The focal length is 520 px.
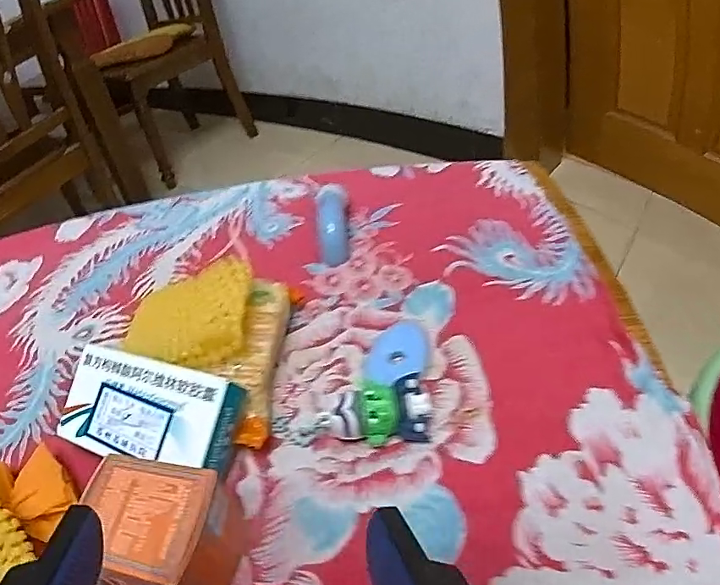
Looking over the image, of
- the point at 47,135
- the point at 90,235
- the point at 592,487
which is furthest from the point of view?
the point at 47,135

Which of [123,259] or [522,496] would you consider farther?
[123,259]

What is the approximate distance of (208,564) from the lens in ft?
0.506

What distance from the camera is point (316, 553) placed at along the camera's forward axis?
7.24 inches

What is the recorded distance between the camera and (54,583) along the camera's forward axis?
2.75 inches

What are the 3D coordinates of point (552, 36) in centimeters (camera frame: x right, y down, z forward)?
(54.4, -68.8, 120.8)

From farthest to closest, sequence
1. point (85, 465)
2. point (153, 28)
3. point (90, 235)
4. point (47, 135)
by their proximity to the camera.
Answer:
1. point (153, 28)
2. point (47, 135)
3. point (90, 235)
4. point (85, 465)

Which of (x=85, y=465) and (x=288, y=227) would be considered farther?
(x=288, y=227)

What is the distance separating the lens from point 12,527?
0.159 metres

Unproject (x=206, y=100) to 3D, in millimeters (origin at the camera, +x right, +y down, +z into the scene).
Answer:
(-594, -820, 2005)

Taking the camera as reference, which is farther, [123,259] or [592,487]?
[123,259]

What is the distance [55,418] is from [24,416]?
25mm

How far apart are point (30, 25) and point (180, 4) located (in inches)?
35.16

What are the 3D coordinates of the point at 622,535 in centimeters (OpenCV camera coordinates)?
(11.4, 9.0, 17.8)

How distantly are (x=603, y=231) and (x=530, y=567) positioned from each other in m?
1.239

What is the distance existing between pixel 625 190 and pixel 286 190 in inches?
51.81

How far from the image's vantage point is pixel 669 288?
3.540ft

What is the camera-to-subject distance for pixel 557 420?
222mm

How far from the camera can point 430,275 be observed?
30.4cm

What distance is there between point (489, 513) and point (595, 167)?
5.008 feet

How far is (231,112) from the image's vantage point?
197.2 cm

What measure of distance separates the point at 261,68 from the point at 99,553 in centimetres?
188.2

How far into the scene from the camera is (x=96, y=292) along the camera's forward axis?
0.324 metres
